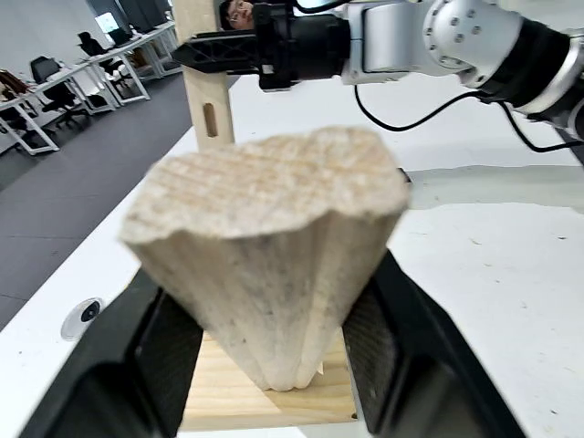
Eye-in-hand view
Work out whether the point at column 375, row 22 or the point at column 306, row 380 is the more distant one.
That would be the point at column 375, row 22.
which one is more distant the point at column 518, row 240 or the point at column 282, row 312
It would be the point at column 518, row 240.
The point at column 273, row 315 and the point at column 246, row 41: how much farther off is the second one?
The gap is 14.1 centimeters.
